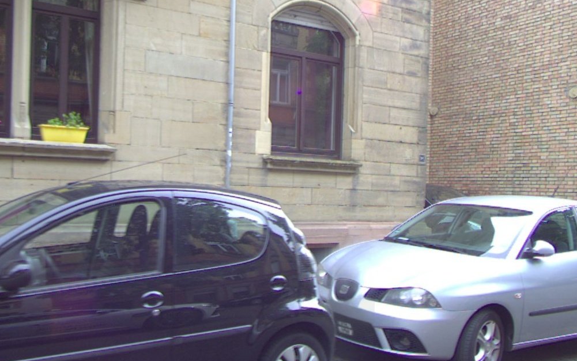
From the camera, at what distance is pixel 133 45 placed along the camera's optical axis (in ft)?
20.4

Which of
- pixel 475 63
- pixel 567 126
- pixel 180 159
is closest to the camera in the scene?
pixel 180 159

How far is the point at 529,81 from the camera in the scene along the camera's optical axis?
1408cm

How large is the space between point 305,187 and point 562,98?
8.02 m

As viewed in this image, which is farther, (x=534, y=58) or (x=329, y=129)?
(x=534, y=58)

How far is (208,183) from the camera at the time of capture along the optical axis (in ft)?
22.3

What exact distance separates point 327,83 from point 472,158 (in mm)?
7535

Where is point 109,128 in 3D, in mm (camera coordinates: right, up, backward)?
(-1966, 547, -5997)

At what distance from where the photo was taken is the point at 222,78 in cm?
690

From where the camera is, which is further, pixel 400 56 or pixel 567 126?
pixel 567 126

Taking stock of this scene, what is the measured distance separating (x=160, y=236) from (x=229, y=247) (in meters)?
0.83

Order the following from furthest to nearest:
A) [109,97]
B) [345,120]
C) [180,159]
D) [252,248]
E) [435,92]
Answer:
[435,92], [345,120], [180,159], [109,97], [252,248]

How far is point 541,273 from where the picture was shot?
5.21 metres

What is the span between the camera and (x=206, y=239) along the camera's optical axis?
464cm

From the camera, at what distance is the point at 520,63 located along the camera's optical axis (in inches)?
561

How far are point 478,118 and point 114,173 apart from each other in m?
11.2

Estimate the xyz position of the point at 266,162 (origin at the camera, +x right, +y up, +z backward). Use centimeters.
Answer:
(-31, 22, -751)

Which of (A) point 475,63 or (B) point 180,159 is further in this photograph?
(A) point 475,63

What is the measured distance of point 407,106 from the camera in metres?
9.13

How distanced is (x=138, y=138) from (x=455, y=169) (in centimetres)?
1099

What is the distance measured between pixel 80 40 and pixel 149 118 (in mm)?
1288

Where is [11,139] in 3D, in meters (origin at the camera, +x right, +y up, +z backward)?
(-2.77, 0.40, -5.32)

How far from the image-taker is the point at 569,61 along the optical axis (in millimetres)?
13317
